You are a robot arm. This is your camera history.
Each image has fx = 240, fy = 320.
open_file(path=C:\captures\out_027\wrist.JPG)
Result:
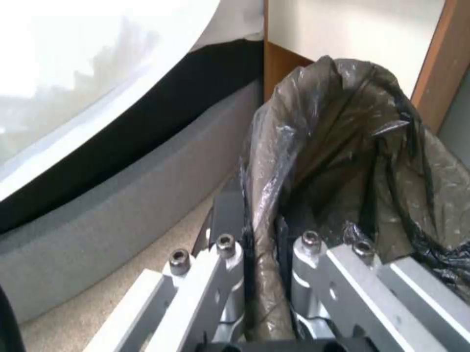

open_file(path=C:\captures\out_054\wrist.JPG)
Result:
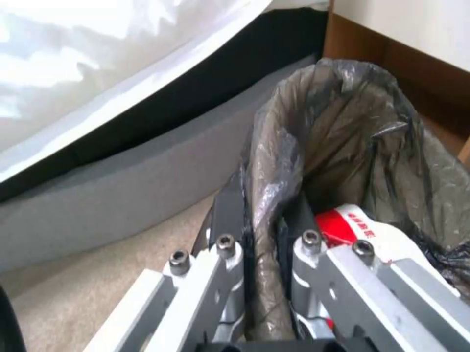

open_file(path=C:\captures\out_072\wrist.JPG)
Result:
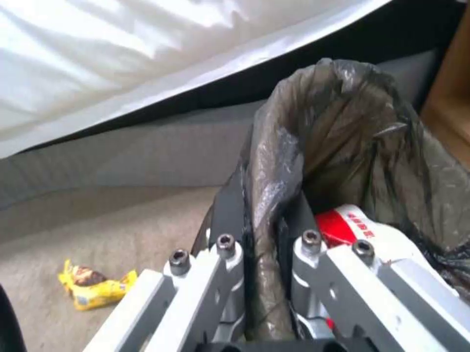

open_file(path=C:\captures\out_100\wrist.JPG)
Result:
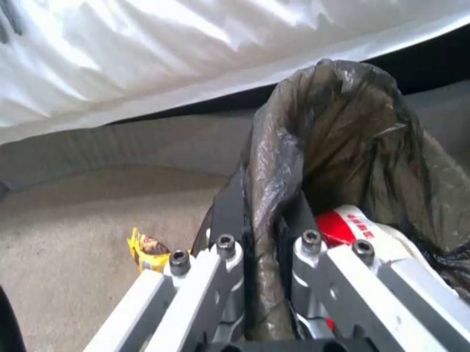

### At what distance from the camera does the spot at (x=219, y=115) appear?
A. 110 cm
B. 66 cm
B

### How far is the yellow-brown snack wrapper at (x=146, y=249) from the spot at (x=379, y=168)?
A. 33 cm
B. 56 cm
B

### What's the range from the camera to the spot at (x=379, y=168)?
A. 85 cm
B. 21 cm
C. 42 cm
B

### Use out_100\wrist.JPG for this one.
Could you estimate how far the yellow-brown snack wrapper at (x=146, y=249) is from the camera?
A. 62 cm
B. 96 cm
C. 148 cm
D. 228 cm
A

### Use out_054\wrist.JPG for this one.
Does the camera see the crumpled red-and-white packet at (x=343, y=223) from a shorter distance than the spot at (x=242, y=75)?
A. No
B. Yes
B

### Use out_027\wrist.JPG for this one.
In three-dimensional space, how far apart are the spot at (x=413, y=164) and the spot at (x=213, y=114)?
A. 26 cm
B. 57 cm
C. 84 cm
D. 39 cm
B

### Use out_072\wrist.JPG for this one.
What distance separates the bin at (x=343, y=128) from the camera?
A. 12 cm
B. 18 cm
B

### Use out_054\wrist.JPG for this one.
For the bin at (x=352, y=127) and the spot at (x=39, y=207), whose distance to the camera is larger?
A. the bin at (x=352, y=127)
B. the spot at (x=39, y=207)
B

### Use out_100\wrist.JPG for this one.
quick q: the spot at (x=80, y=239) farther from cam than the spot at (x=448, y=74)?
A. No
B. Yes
B

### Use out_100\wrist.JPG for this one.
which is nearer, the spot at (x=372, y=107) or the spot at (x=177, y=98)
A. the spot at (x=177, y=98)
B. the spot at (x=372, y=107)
B

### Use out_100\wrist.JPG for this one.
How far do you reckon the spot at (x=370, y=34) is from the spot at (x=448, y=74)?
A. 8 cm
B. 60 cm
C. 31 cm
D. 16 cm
C

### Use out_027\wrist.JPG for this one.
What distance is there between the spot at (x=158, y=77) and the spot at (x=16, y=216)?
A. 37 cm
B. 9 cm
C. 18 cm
A

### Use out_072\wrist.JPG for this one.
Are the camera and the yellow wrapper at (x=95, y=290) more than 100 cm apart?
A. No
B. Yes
A

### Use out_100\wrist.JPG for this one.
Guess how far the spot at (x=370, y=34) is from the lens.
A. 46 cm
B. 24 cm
A

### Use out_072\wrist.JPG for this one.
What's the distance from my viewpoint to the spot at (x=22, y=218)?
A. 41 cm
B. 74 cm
B

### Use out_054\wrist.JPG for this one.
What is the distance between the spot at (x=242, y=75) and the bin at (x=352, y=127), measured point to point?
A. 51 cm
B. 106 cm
A

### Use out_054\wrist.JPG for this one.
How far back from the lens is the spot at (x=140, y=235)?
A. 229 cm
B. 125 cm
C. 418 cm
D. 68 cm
D

